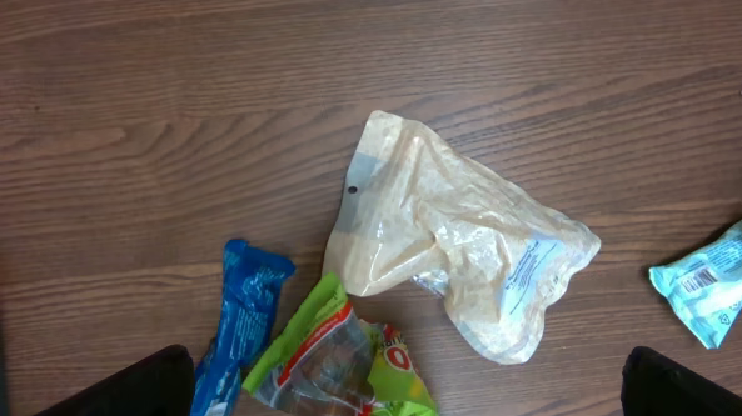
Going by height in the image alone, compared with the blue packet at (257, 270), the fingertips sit lower.
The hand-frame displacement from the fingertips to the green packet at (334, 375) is 49mm to the left, 155mm down and 146mm forward.
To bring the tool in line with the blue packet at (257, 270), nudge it left.
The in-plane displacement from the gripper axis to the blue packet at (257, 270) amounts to 114mm to the left and 100mm down.
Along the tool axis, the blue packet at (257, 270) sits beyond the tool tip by 201mm.
